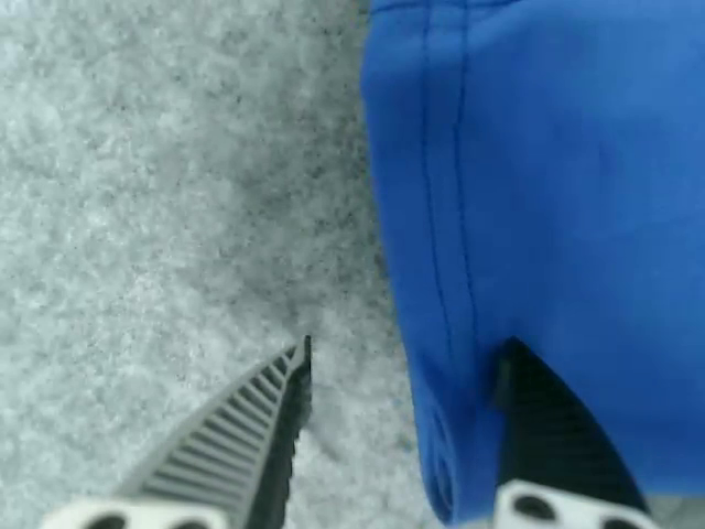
How far is pixel column 375, row 416 from where the picture was taken (millimetres)? Just the number.
=> 131
How far into the scene is pixel column 552, row 92, counting from the camera (millimetres)? Just the number.
=> 101
Quick one: depth of pixel column 339, row 257 (millimetres)? Just the number.
=> 121
Pixel column 63, row 464 is it farther from camera than pixel column 416, row 72?
=> Yes
What's the distance from my viewpoint to pixel column 610, row 107 (millimetres)? Just the number.
=> 103
Pixel column 610, row 107 is how far from pixel column 63, row 464 (millimetres)? Just the number.
=> 169
the depth at pixel column 531, row 179 (millimetres)? Just the number.
=> 105
how far away is pixel column 339, row 257 from pixel column 416, row 72
(Unit: millimetres) Just the number.
=> 45
